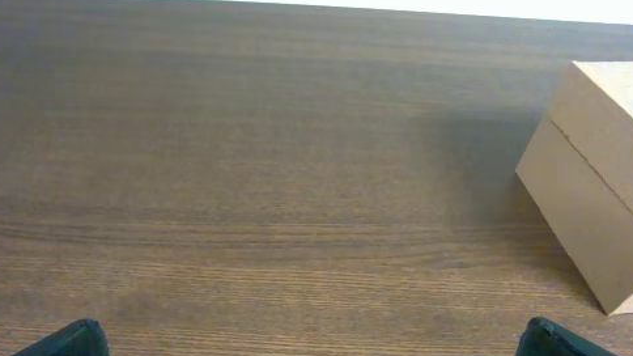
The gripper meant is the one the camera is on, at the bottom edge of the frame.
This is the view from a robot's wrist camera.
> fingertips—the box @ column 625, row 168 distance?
Distance is 233 mm.
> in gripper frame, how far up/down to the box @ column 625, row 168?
It's 23 mm down.
